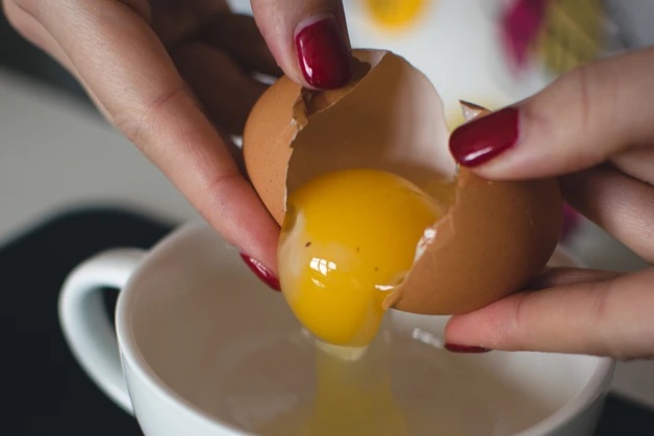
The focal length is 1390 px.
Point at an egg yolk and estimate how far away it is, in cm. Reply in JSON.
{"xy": [349, 249], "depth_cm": 33.0}
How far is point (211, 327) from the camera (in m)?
0.390
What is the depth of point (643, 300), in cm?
29.6
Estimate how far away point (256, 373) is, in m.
0.392
